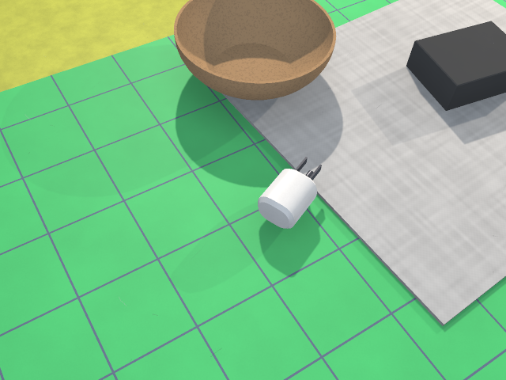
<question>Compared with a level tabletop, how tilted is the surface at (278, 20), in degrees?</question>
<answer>48</answer>
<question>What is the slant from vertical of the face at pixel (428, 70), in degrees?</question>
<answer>0</answer>
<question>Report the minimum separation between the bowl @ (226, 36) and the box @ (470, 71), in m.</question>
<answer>0.078</answer>
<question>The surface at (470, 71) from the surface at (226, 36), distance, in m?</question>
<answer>0.224</answer>
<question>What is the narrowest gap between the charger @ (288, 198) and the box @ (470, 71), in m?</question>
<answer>0.146</answer>
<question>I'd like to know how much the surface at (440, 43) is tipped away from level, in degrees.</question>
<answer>0</answer>
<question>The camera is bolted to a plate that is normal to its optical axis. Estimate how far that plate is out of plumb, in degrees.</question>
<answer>53</answer>
